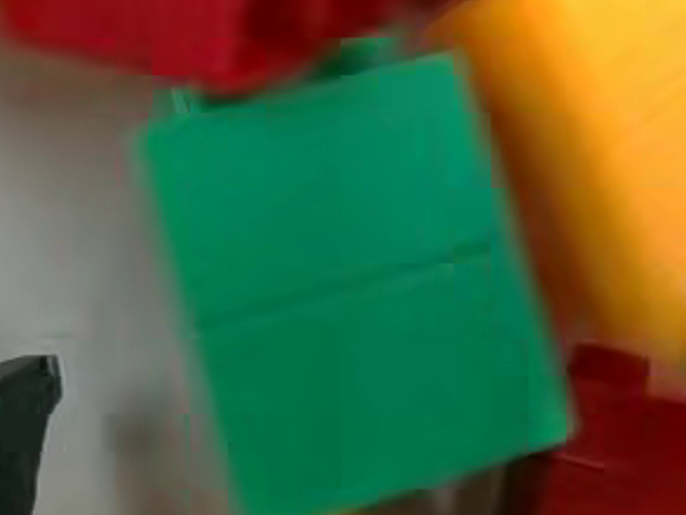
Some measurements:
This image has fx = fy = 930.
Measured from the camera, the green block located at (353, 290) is 9.0 cm away.
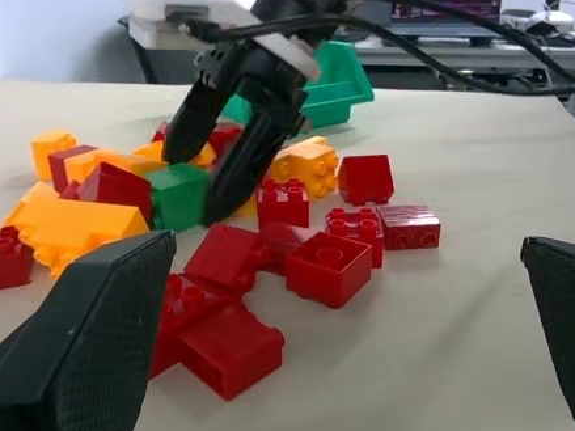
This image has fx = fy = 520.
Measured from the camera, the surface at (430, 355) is 20.8 cm away.
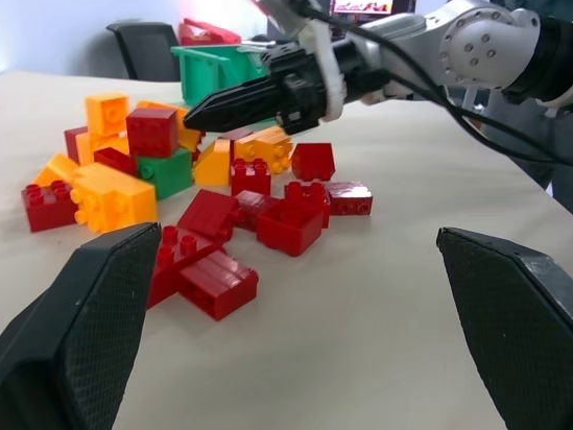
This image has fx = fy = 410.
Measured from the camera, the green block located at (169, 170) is 29.2 cm away.
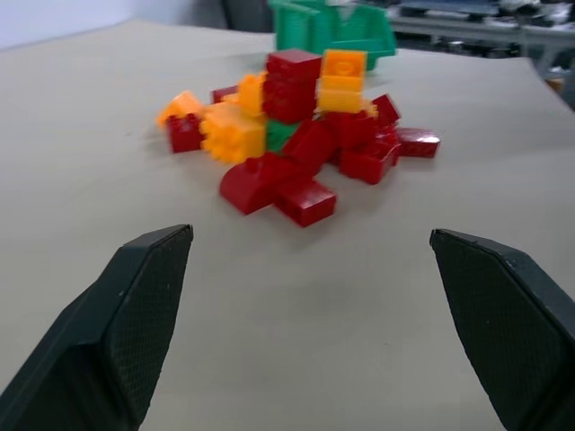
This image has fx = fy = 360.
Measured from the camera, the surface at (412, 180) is 25.8 cm away.
